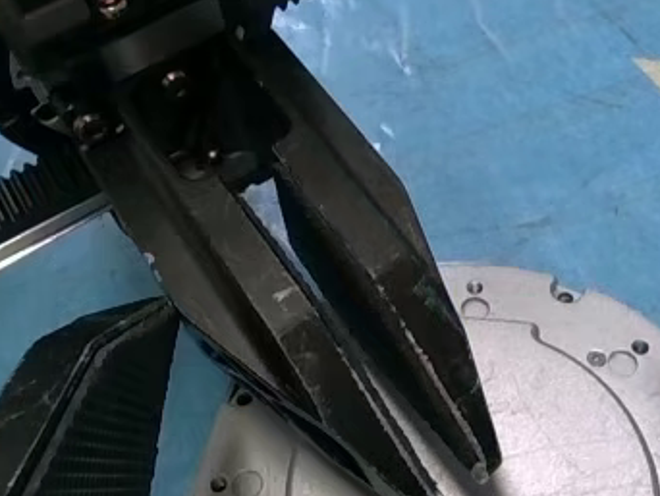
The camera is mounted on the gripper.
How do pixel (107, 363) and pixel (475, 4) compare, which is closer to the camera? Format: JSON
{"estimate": "pixel (107, 363)"}
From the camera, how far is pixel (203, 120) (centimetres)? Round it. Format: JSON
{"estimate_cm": 12}
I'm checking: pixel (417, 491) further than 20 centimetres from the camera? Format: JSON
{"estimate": false}
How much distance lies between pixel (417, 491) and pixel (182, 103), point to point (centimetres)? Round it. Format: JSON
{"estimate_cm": 7}
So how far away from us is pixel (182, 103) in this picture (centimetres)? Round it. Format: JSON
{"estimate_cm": 12}
